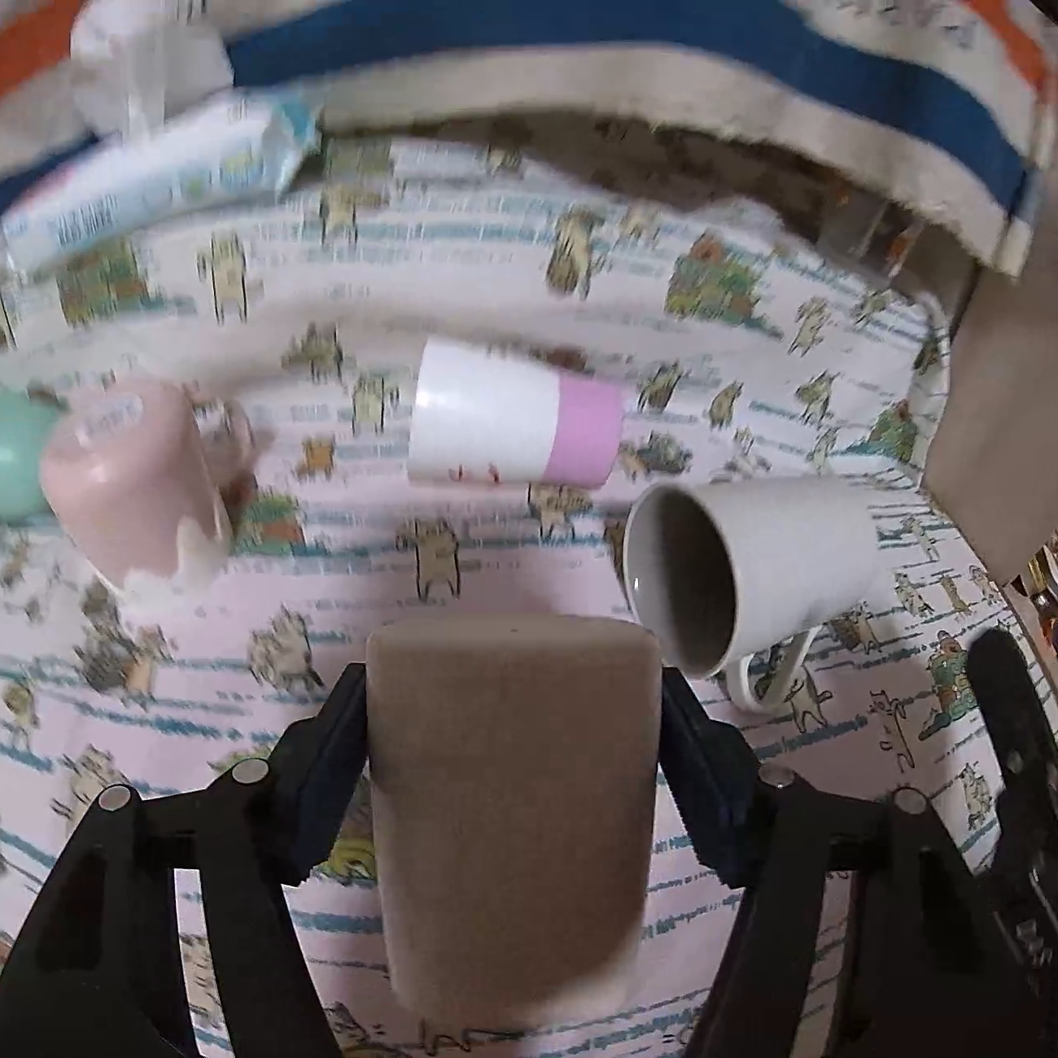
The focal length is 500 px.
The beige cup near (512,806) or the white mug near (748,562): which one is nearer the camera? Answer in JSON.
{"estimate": "beige cup"}
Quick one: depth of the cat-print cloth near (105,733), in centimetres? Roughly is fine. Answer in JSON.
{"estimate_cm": 16}
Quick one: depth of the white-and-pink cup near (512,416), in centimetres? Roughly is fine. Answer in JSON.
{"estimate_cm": 24}
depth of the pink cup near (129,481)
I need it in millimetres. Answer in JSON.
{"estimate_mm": 156}
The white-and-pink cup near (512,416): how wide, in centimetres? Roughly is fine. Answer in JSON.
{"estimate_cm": 7}
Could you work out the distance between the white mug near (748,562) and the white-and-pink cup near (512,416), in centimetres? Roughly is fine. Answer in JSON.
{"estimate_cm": 13}
